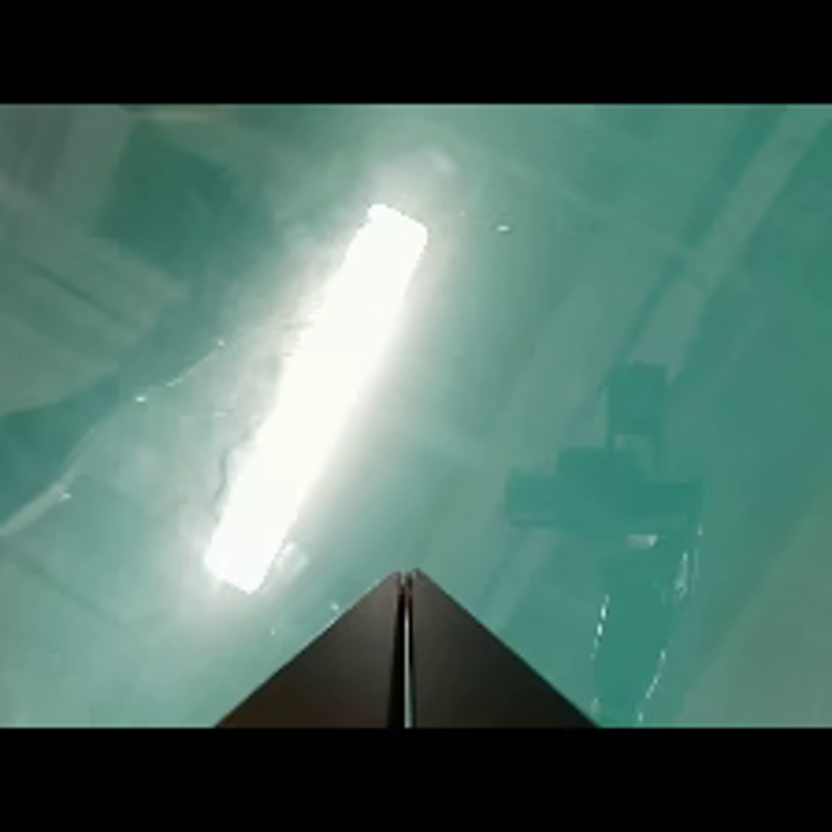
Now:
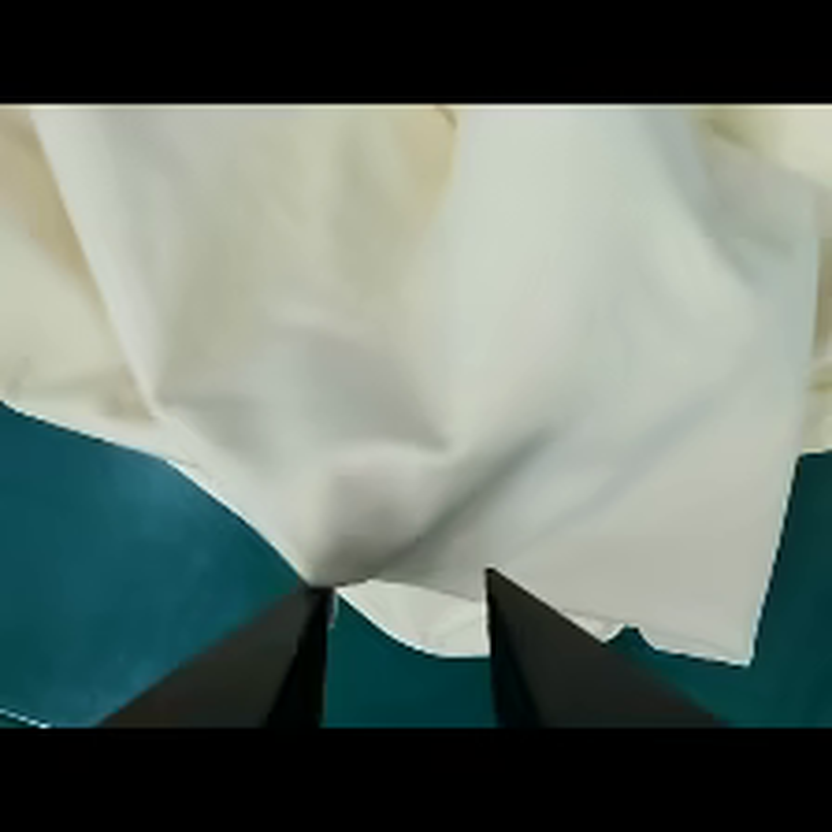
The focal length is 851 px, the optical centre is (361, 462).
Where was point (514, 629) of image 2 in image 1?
on the gripper
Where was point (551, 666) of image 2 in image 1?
on the gripper
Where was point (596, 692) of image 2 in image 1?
on the gripper
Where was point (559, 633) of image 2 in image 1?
on the gripper
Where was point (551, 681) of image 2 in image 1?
on the gripper
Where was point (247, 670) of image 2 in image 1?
on the gripper
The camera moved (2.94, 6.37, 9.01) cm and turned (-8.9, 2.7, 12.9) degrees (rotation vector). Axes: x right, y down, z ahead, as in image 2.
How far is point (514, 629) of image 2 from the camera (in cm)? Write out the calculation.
Match in image 1: it moves with the camera, so can't triangulate
Depth by eye ≈ 13.6 cm
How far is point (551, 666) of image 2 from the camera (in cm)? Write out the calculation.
Match in image 1: it moves with the camera, so can't triangulate
Depth by eye ≈ 12.1 cm
